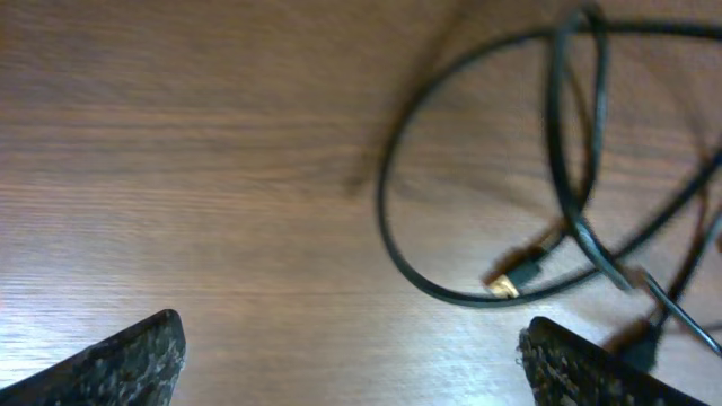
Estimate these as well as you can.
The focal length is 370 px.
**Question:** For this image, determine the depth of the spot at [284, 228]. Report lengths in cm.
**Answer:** 19.9

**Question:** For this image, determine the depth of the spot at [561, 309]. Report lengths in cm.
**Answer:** 23.5

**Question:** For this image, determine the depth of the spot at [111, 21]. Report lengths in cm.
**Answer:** 17.0

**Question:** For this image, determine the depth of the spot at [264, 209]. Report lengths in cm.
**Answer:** 19.5

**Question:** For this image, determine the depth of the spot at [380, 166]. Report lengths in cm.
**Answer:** 20.1

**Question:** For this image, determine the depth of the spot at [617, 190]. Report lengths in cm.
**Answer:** 22.7

